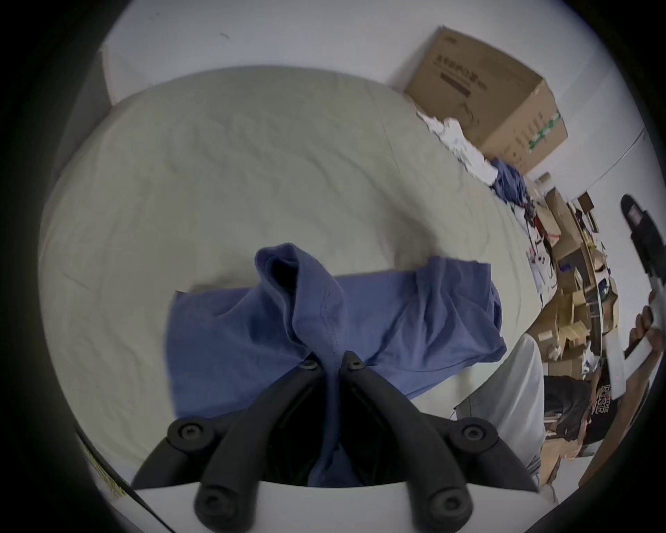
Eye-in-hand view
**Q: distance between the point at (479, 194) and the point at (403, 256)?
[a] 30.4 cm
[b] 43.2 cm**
b

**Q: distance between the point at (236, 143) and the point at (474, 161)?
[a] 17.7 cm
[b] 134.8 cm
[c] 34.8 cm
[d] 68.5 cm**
d

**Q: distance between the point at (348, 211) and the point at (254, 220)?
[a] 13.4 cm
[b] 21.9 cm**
a

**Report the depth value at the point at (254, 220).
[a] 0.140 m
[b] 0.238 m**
b

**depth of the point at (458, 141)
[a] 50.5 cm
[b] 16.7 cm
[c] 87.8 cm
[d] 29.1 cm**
a

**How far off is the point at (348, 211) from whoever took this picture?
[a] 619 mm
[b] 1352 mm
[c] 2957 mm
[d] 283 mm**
d

